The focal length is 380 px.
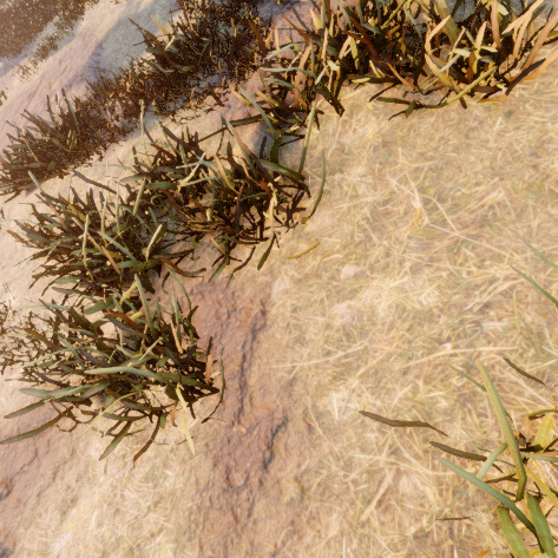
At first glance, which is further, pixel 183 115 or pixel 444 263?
pixel 183 115

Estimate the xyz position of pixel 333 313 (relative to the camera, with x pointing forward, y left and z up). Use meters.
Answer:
(4.04, -0.56, -0.35)

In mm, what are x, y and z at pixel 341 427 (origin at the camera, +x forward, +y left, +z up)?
(3563, -557, -1334)

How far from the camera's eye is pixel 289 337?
4150mm

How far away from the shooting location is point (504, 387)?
317 centimetres

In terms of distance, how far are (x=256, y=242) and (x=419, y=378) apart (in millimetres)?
2417

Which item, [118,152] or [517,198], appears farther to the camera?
[118,152]

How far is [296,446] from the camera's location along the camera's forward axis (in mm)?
3653

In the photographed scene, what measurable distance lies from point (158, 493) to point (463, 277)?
12.1 ft

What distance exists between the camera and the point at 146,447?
406 centimetres

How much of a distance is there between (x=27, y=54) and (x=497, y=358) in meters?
16.4

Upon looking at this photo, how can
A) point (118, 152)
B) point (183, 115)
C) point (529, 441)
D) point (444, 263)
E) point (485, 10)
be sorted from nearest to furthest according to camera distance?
point (529, 441) → point (444, 263) → point (485, 10) → point (183, 115) → point (118, 152)

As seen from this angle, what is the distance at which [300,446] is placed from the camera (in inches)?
143

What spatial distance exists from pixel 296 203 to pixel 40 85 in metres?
10.9

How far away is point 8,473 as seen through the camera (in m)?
4.80

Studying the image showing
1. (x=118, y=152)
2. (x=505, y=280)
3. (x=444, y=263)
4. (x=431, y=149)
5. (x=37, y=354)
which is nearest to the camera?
(x=505, y=280)

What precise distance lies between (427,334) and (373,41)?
3903 mm

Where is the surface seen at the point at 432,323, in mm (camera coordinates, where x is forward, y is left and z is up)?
(3583, -1398, -399)

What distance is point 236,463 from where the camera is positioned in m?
3.81

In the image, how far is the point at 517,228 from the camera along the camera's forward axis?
11.7 feet

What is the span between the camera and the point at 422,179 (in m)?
4.13

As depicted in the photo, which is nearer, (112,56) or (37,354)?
(37,354)

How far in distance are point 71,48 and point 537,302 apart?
13168 mm
